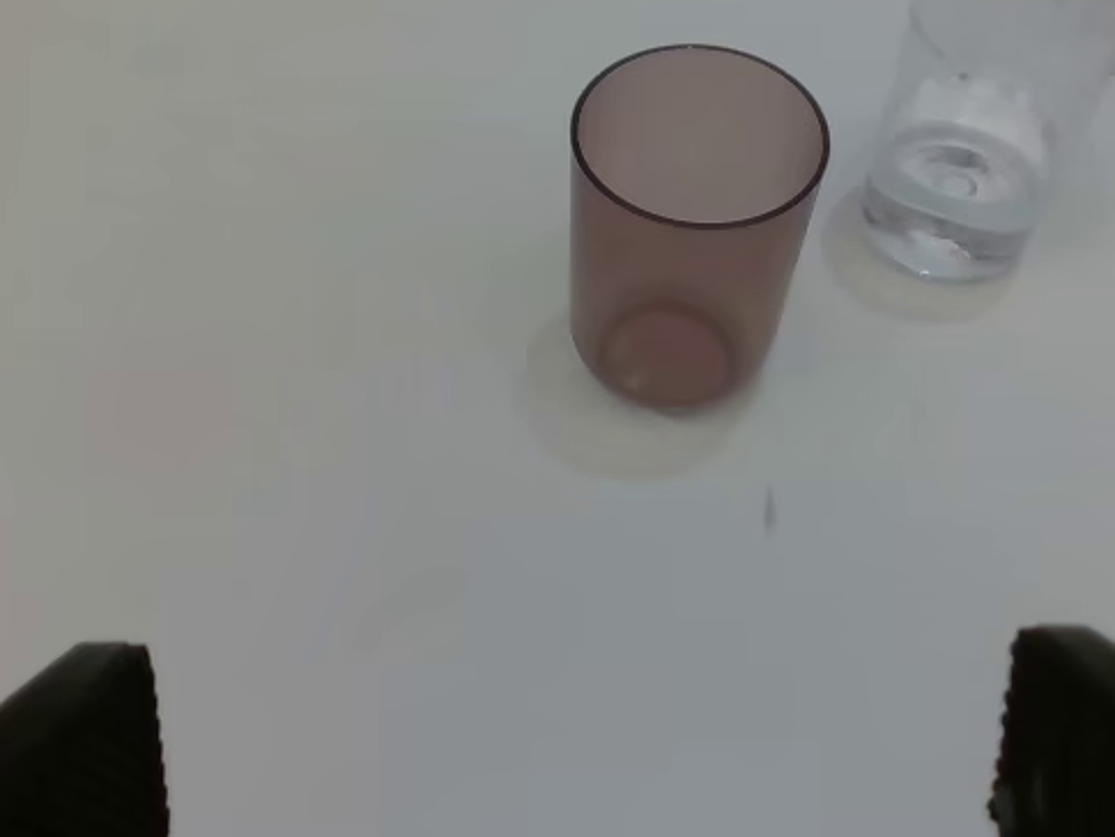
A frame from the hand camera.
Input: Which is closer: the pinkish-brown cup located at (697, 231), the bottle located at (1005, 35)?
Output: The pinkish-brown cup
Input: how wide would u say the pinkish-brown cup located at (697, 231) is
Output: 6.1 cm
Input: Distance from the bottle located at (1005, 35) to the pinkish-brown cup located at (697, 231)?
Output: 12.1 cm
